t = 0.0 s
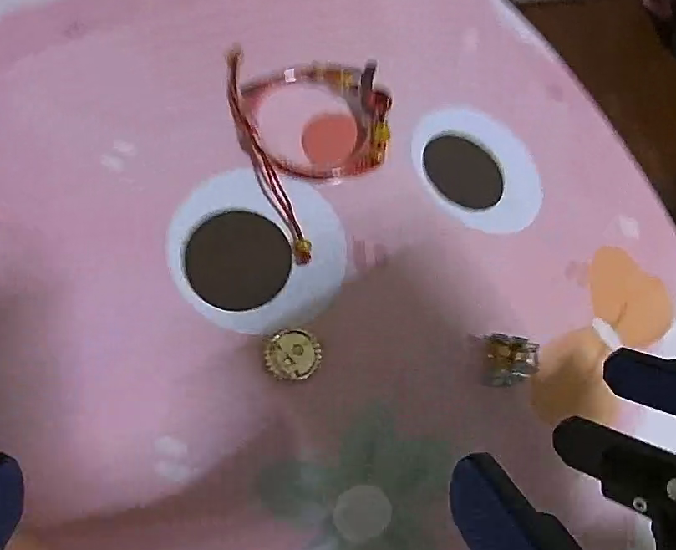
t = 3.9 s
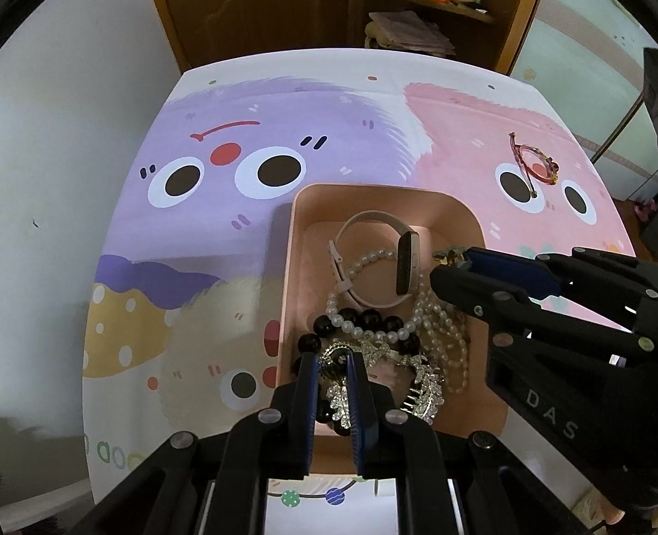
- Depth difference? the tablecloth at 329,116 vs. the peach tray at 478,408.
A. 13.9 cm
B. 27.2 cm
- A.
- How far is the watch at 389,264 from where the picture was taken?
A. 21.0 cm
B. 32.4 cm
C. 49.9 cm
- A.
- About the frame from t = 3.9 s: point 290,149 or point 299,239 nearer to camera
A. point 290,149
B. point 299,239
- B.
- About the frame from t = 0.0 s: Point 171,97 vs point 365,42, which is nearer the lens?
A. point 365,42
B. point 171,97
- B.
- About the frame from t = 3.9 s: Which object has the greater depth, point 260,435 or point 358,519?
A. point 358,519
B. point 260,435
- A.
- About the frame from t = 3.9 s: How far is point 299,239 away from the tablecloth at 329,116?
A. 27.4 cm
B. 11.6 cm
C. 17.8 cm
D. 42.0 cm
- C.
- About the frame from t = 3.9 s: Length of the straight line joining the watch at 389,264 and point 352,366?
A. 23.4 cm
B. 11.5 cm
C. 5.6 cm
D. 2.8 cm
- B.
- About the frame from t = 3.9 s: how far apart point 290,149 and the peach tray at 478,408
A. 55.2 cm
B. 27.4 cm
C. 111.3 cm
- B.
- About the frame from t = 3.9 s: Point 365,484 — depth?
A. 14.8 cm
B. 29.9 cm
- A.
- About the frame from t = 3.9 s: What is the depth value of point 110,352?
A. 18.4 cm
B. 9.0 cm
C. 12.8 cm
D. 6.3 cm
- A.
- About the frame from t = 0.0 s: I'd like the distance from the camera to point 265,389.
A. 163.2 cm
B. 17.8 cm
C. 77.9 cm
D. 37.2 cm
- B.
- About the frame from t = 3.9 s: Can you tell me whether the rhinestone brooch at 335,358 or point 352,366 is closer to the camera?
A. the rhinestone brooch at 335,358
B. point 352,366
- B.
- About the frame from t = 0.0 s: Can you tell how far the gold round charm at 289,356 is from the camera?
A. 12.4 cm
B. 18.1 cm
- B.
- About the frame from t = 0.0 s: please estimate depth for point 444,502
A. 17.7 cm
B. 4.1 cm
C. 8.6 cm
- A.
